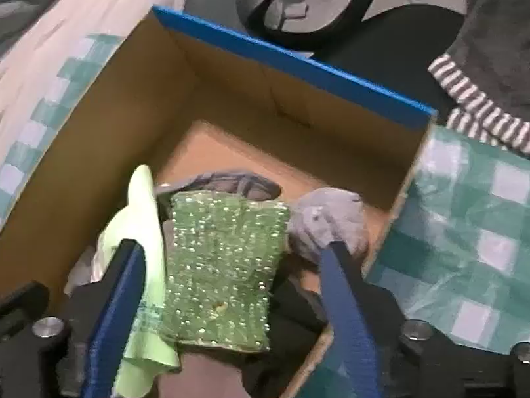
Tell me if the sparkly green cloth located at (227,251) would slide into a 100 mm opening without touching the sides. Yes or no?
Yes.
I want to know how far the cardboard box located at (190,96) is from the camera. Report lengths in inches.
~15.3 in.
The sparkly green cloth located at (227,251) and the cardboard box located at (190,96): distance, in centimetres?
~17.8 cm.
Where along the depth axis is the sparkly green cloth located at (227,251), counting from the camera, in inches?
~10.3 in.
